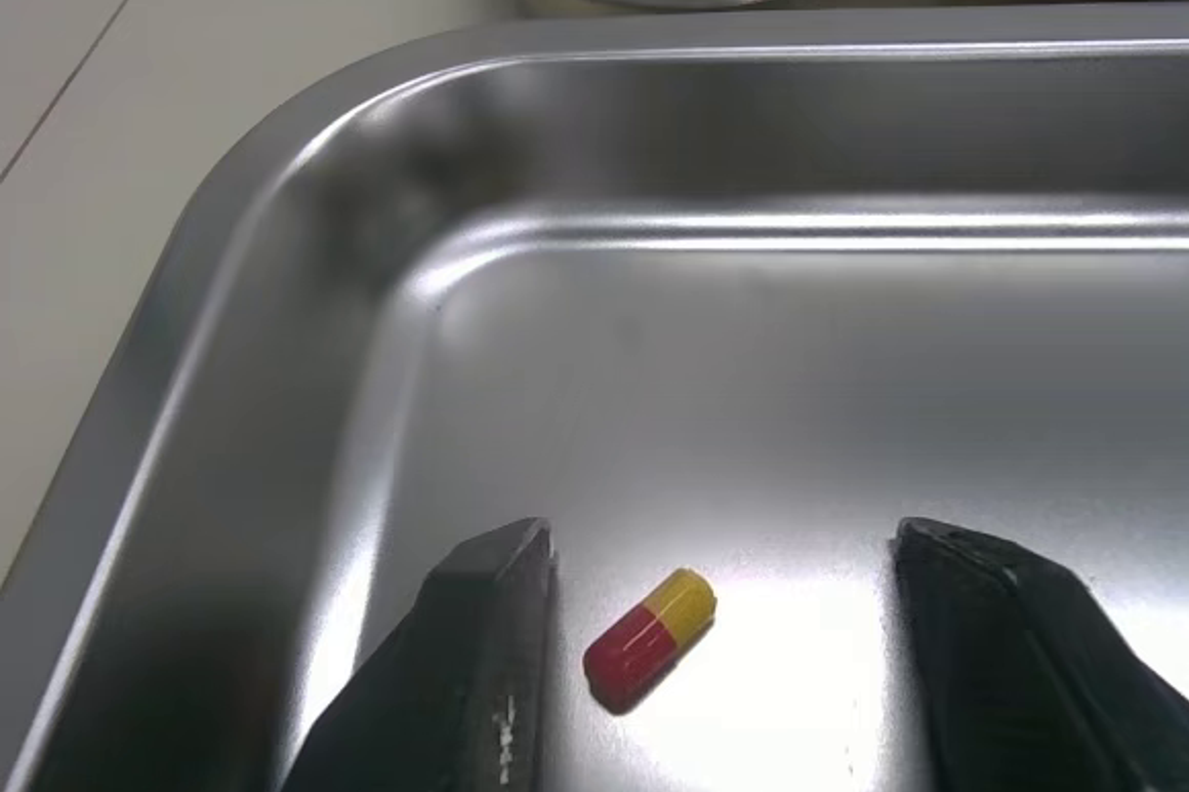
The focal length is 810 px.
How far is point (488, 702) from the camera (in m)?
0.070
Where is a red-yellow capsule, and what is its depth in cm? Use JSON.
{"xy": [650, 637], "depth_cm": 9.4}
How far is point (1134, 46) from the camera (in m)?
0.112
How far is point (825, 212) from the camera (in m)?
0.132
